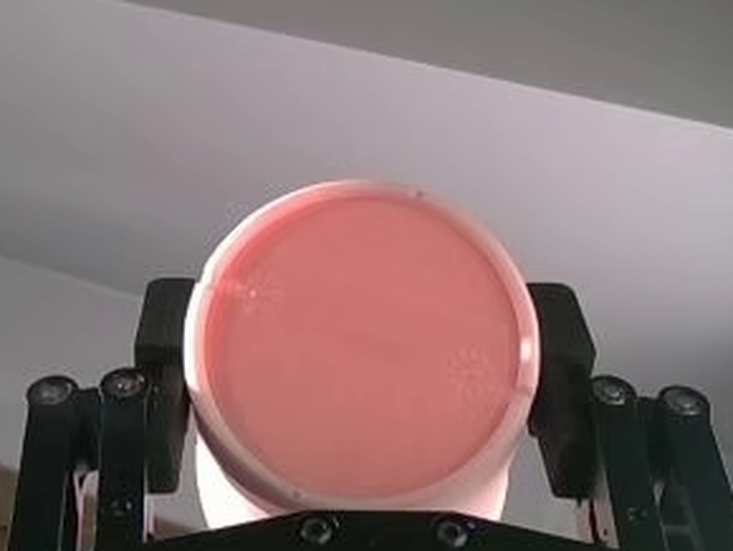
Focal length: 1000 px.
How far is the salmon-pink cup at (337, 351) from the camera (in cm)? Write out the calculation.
Physical size ≈ 5.4 cm
Endpoints: (185, 357), (536, 344)
Size in the image = √((536 - 185)² + (357 - 344)²) = 351 px
Distance from the camera = focal length × physical size / size in the image = 1000 × 5.4 / 351 = 15.4 cm
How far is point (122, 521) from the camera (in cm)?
13.1
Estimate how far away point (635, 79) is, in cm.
67.6
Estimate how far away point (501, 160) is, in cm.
75.3
